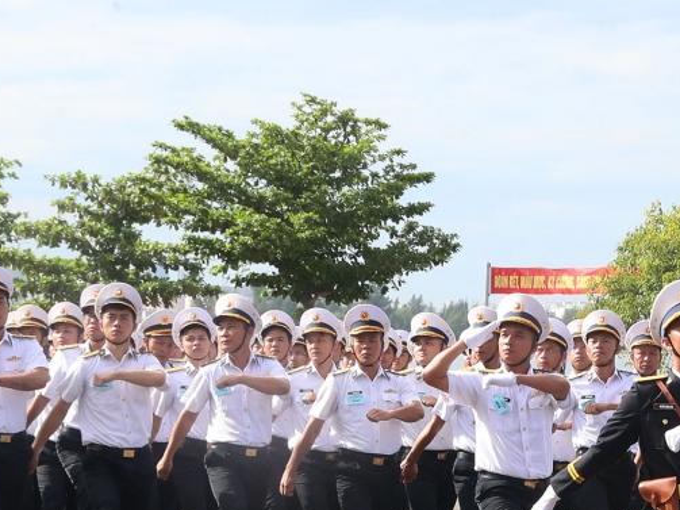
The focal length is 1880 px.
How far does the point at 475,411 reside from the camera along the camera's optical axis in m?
10.7

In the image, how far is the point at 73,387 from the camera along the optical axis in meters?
11.9

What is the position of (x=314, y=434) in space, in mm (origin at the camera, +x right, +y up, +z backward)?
(-152, -1096, -11536)

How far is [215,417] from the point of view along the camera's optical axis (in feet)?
40.7

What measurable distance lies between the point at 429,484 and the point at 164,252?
136ft

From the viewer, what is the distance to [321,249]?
52.3 meters

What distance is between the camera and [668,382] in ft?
25.3

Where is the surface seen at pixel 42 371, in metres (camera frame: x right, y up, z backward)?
(-1.83, -0.73, -12.01)

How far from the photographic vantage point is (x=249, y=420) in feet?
40.6

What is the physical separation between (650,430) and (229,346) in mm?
5125

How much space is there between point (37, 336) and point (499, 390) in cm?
470

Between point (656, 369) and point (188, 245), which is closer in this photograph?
point (656, 369)

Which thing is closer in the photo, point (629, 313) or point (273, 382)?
point (273, 382)

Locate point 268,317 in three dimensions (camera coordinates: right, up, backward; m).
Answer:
(-0.54, -0.48, -14.65)

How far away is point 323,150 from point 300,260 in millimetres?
3145

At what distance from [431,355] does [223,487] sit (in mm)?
1578

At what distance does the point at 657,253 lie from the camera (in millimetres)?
67601

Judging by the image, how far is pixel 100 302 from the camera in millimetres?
12667

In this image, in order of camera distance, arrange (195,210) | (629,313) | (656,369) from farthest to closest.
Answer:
(629,313)
(195,210)
(656,369)

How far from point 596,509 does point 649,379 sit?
444 centimetres

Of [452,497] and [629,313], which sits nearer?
[452,497]

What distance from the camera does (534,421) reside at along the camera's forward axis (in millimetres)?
10581

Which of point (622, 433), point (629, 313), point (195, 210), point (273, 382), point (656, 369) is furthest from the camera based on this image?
point (629, 313)
